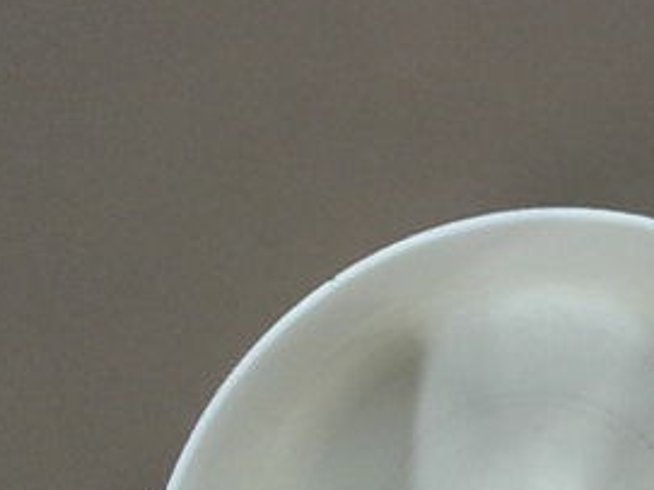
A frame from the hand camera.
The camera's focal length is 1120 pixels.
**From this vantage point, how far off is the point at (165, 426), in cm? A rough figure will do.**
around 22cm

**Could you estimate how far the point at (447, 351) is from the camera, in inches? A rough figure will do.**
around 8in

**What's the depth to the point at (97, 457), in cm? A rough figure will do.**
around 22cm

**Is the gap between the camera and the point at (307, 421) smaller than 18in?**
yes

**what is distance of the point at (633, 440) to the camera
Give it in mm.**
around 202mm

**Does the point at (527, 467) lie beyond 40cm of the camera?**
no

